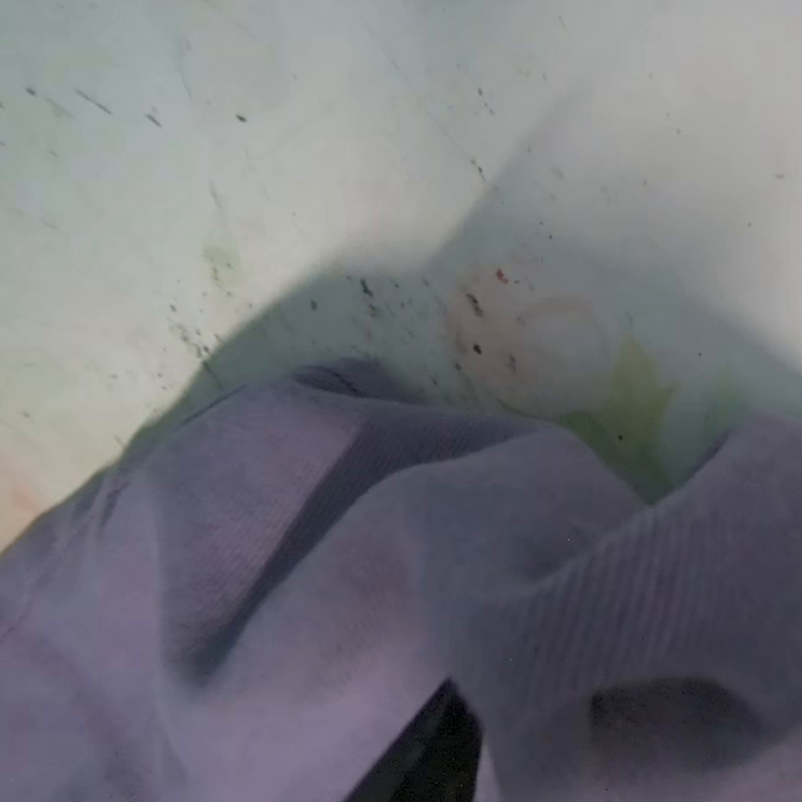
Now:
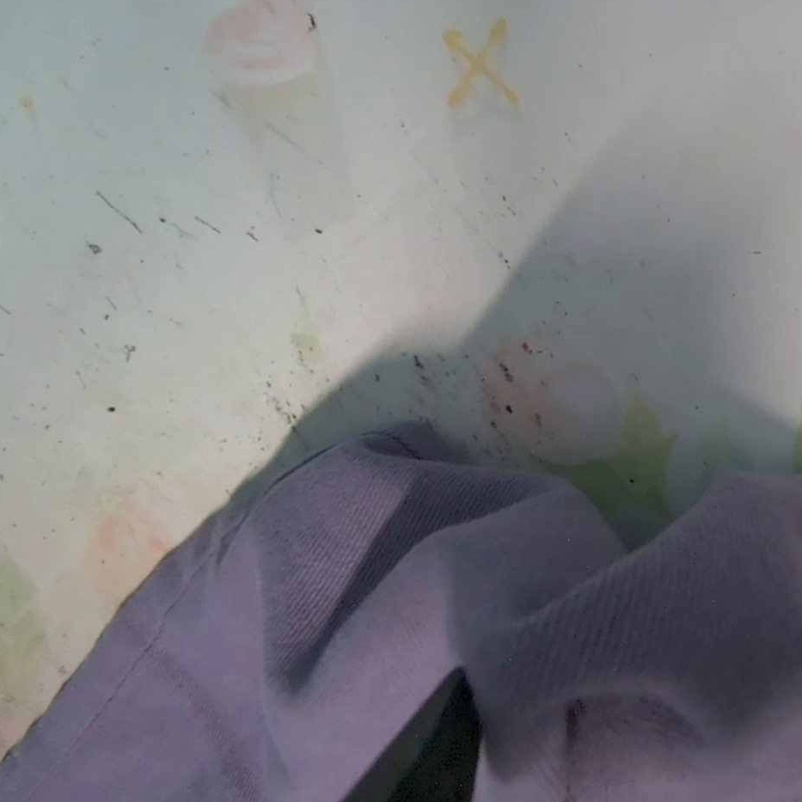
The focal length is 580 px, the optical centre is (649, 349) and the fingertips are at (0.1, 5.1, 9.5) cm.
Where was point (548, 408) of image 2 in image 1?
[525, 349]
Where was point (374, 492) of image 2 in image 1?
[311, 437]
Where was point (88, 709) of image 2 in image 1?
out of view
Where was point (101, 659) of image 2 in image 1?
out of view
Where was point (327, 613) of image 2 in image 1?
[247, 584]
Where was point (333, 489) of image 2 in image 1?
[256, 432]
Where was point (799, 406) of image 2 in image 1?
out of view
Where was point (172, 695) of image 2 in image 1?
[43, 685]
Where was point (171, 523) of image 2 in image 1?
[43, 477]
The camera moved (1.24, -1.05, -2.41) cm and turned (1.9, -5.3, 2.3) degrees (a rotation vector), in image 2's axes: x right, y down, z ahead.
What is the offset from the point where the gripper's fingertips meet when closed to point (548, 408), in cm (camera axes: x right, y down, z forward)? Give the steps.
In image 1: (525, 349)
Lens distortion: small, but non-square pixels can throw off triangulation
Depth ≈ 17.4 cm
Right of the camera ≈ -3.0 cm
Down from the camera ≈ 1.6 cm
Offset = (right, down, depth) − fingertips = (-3.0, 1.6, 17.4) − (0.1, 5.1, 9.5) = (-3.1, -3.5, 7.9) cm
Between the fingers? no
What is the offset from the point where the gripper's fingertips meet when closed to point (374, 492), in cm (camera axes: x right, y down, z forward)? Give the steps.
In image 1: (311, 437)
Lens distortion: small, but non-square pixels can throw off triangulation
Depth ≈ 15.7 cm
Right of the camera ≈ -7.5 cm
Down from the camera ≈ 3.6 cm
Offset = (right, down, depth) − fingertips = (-7.5, 3.6, 15.7) − (0.1, 5.1, 9.5) = (-7.6, -1.5, 6.2) cm
Between the fingers? no
